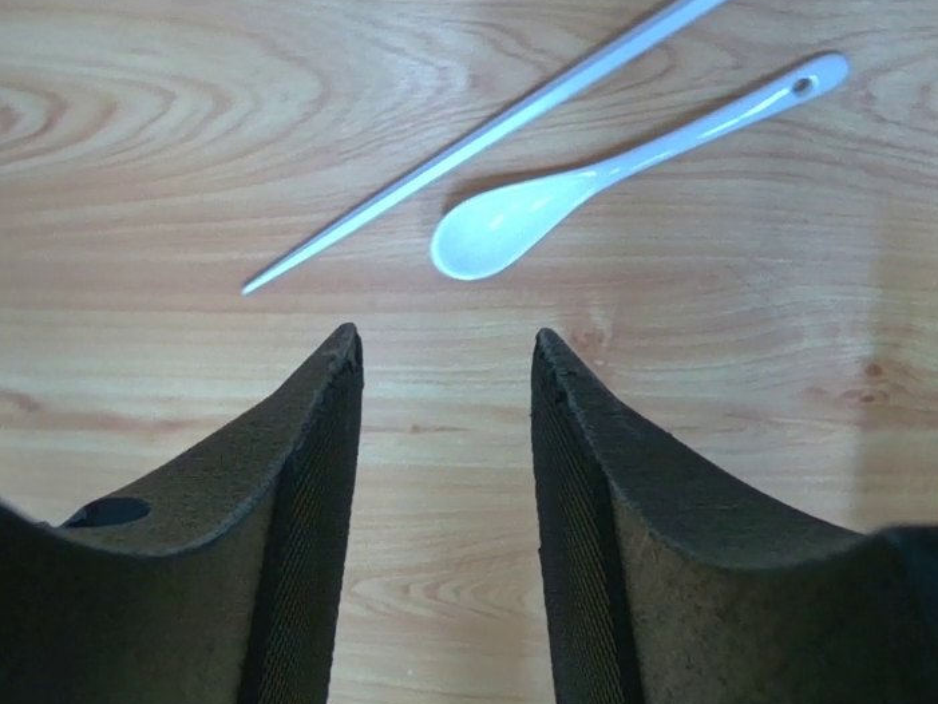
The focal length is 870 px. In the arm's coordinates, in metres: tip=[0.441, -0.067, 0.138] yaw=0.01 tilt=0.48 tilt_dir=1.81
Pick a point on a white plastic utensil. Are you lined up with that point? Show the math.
White plastic utensil: pixel (489, 230)
Spot straight below the gripper: (497, 145)
Error right in the picture ≈ -0.002 m
Error up in the picture ≈ -0.027 m
Picture right, in the arm's axes = (cos(yaw), sin(yaw)) = (cos(0.01), sin(0.01)) = (1.000, 0.010)
Picture up, in the arm's axes = (-sin(yaw), cos(yaw)) = (-0.010, 1.000)
Move = error right · picture right + error up · picture up = -0.002 · (1.000, 0.010) + (-0.027) · (-0.010, 1.000) = (-0.002, -0.027) m
New position = tip + move = (0.441, -0.067) + (-0.002, -0.027) = (0.439, -0.094) m
Length of the move = √((-0.002)² + (-0.027)²) = 0.027 m
Lined up (within 0.02 m)? 0.027 ≥ 0.02, so no
